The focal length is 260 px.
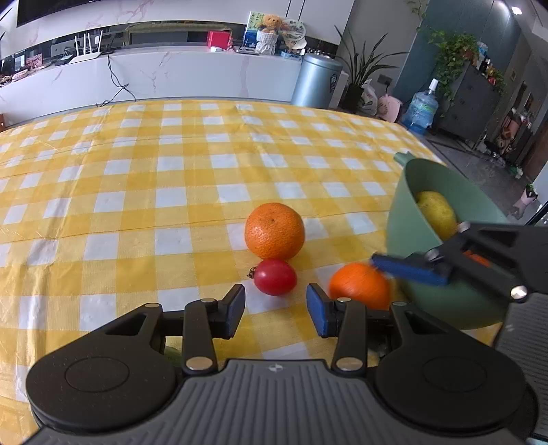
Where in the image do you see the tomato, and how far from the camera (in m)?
(275, 277), 0.175 m

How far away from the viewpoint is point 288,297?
0.190 m

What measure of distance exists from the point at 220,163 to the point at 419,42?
8.621ft

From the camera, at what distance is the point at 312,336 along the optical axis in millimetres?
172

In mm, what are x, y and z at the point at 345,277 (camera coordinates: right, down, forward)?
(48, 33, 169)

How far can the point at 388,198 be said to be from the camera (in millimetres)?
318

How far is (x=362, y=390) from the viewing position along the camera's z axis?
0.049 m

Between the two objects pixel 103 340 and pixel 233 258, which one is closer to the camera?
pixel 103 340

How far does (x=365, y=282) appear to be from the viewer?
0.526 ft

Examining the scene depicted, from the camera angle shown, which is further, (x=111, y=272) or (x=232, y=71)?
(x=232, y=71)

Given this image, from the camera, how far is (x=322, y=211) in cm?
26.6

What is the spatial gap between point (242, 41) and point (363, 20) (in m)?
1.021

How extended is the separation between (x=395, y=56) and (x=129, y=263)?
2.604 meters

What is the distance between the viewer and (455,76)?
1.782 m

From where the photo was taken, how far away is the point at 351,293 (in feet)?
0.525

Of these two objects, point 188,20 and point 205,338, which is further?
point 188,20

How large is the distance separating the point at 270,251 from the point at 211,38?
66.89 inches

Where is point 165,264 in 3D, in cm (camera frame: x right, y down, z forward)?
(-8.5, 2.7, 18.3)
